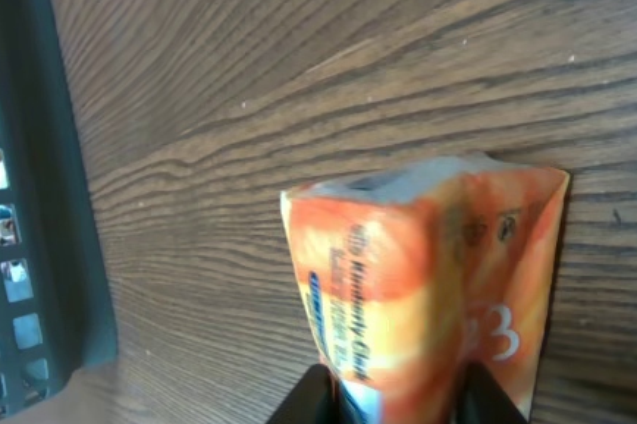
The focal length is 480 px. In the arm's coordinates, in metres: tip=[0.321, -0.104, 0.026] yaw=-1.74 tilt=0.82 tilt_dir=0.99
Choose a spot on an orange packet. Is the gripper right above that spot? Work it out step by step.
Orange packet: at (423, 239)
Going straight down, the gripper lands at: (474, 343)
Error right in the picture ≈ 0.022 m (as if seen from straight overhead; perspective puts the point's pixel left of the landing spot)
Error up in the picture ≈ 0.035 m
Picture right, in the arm's axes = (cos(yaw), sin(yaw)) = (cos(-1.74), sin(-1.74)) = (-0.168, -0.986)
Picture up, in the arm's axes = (-sin(yaw), cos(yaw)) = (0.986, -0.168)
Move = error right × picture right + error up × picture up = 0.022 × (-0.168, -0.986) + 0.035 × (0.986, -0.168) = (0.031, -0.028) m
New position = tip + move = (0.321, -0.104) + (0.031, -0.028) = (0.352, -0.132) m
Length of the move = √(0.031² + (-0.028)²) = 0.042 m
Lined up (within 0.02 m)? 0.042 ≥ 0.02, so no
